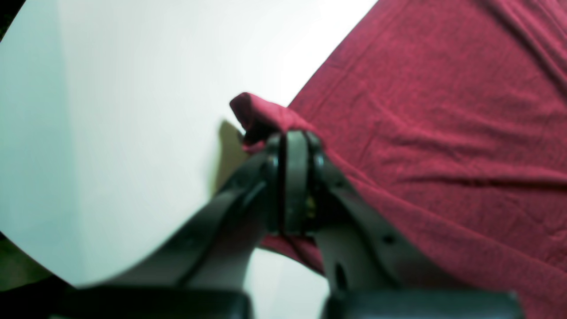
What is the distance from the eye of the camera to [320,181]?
0.093m

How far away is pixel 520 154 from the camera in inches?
7.85

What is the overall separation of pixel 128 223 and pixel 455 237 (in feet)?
0.820

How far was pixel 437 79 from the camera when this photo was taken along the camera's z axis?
7.79 inches

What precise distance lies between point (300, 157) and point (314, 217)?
27mm

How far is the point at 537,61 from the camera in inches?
8.08

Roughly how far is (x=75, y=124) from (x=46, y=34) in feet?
0.252

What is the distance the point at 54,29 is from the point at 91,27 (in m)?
0.028

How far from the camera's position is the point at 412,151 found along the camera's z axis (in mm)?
192

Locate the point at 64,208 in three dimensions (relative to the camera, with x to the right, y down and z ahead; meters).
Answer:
(-0.163, 0.034, 0.174)

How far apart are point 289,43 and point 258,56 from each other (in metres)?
0.028

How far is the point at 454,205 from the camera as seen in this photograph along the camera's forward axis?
7.53 inches

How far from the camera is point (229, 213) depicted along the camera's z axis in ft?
0.237

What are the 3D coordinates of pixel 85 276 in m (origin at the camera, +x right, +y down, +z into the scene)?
(-0.147, 0.083, 0.172)

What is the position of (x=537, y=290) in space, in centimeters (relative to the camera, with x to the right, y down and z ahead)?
(20.6, 10.6, 19.4)

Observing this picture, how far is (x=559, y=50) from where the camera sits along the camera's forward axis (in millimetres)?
205

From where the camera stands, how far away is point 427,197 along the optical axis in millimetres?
190

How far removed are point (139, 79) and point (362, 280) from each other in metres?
0.203
